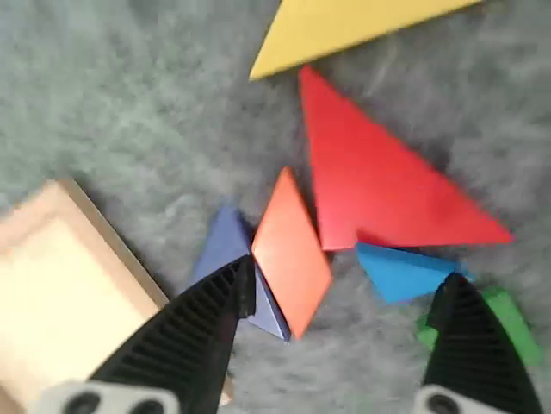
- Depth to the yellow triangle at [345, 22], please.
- Roughly 13.0 centimeters
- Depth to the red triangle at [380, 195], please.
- Roughly 14.8 centimeters
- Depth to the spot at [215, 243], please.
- Roughly 16.6 centimeters
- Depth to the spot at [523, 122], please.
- Roughly 13.3 centimeters
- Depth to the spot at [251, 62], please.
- Roughly 14.2 centimeters
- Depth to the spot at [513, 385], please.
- Roughly 7.8 centimeters
